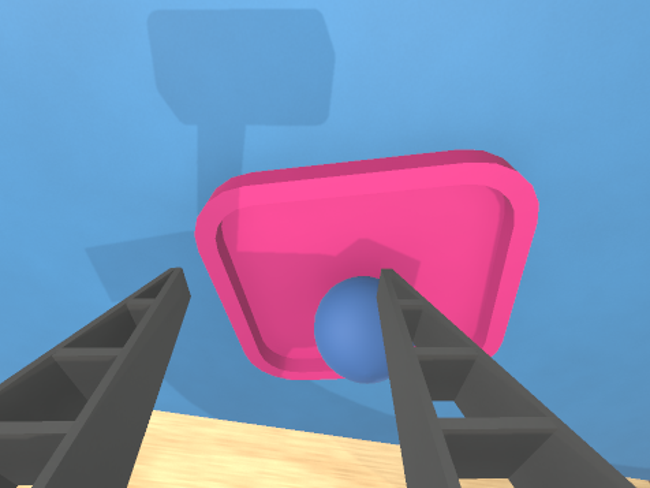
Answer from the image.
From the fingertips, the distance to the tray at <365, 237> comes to 40 millimetres.
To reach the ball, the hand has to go right.
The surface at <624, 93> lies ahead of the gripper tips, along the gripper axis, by 25 millimetres.
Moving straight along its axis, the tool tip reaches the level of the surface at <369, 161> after 27 millimetres.
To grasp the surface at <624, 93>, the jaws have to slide right.
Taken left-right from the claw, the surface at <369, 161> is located 30 millimetres to the right.
